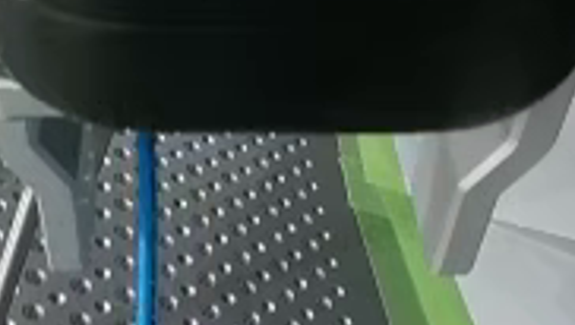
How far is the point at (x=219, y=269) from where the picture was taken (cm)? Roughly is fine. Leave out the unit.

45

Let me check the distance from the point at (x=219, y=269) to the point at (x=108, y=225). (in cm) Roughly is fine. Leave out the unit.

6

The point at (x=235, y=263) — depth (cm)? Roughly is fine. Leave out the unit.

46

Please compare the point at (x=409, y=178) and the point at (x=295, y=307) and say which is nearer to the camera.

point at (x=295, y=307)

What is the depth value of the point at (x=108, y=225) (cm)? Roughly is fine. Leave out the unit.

44

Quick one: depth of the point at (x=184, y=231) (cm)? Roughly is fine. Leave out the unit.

46

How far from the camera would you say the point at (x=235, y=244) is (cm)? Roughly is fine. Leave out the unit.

47

